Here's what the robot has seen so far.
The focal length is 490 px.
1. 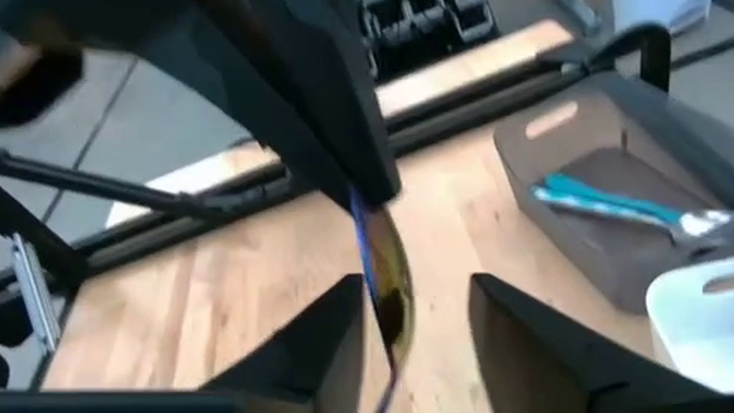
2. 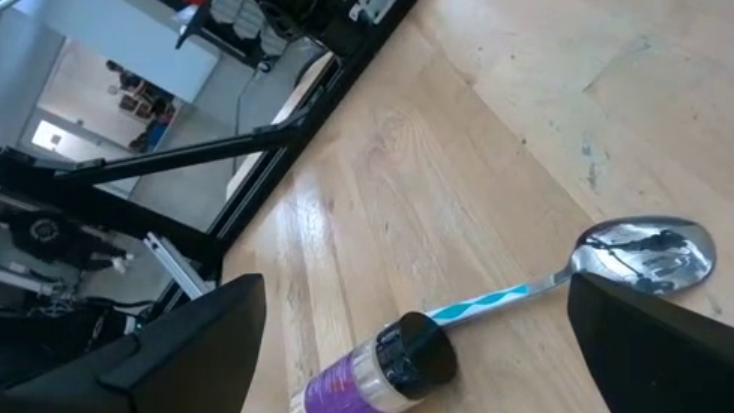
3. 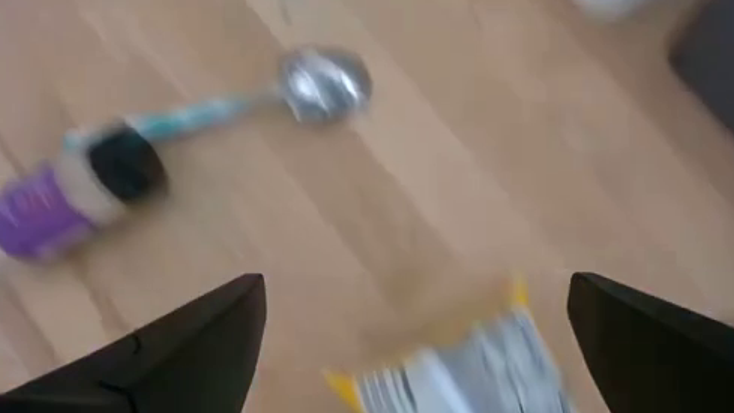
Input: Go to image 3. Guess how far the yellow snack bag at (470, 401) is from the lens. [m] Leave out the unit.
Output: 0.232
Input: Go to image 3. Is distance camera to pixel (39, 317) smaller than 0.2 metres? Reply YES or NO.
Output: NO
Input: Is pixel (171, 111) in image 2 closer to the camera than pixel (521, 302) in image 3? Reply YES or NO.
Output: NO
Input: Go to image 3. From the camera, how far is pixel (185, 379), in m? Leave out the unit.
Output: 0.071
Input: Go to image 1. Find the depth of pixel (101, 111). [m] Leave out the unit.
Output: 3.530
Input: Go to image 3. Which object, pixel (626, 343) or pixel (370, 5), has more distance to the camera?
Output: pixel (370, 5)
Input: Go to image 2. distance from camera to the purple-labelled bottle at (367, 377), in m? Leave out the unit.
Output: 0.274
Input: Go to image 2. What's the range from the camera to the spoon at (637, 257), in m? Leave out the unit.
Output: 0.216
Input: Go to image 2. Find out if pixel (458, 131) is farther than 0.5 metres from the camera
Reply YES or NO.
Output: NO
